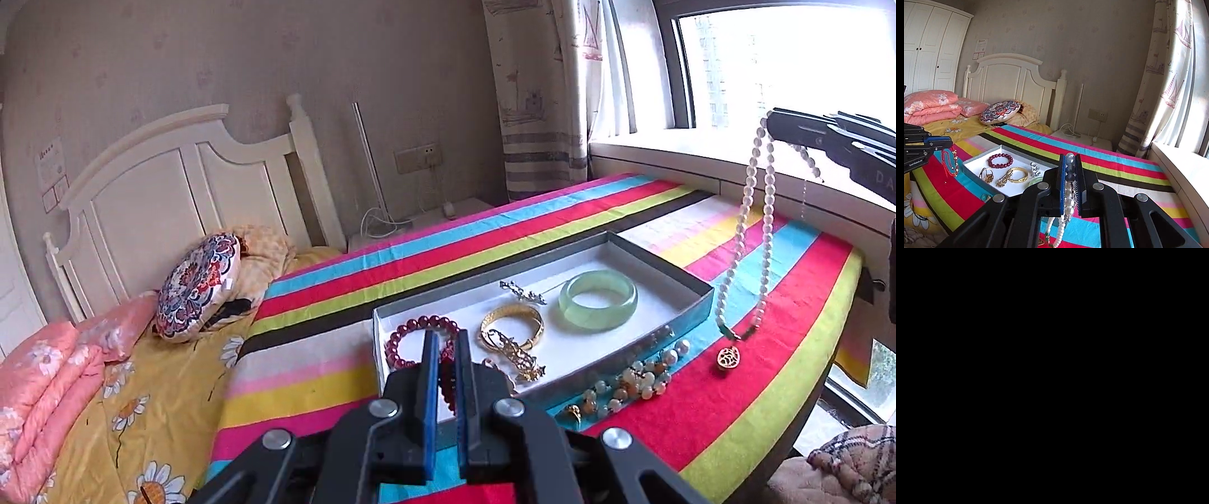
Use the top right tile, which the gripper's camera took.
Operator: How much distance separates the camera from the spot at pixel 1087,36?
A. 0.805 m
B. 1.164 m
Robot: B
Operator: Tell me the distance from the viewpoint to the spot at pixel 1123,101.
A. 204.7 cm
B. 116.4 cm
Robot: B
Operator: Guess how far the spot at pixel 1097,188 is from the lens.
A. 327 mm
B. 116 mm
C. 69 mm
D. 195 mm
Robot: C
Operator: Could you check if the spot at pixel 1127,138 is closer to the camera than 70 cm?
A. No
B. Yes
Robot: A
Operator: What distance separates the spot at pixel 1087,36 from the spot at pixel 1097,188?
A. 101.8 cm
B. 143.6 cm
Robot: B
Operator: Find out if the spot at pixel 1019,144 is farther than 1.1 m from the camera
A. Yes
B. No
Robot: B
